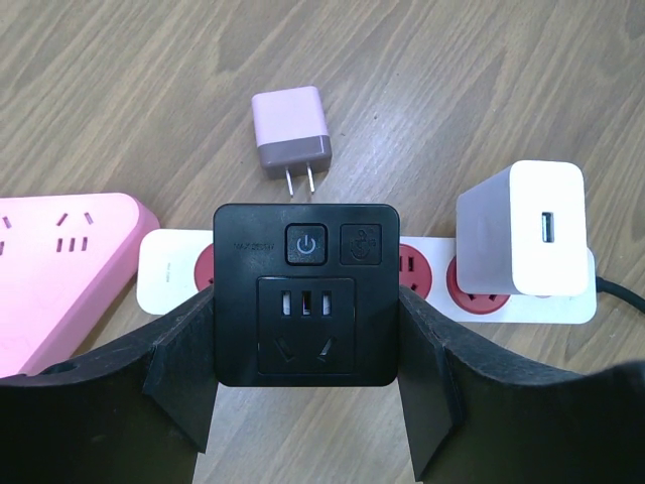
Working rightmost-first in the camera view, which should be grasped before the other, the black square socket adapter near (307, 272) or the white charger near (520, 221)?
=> The white charger.
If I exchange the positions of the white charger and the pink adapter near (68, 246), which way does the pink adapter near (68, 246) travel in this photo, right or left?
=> Right.
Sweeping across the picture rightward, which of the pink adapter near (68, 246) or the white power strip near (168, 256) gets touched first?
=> The pink adapter.
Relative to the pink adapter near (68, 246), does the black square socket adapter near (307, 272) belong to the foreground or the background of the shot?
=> The foreground.
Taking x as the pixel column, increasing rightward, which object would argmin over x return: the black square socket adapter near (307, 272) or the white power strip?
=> The white power strip.
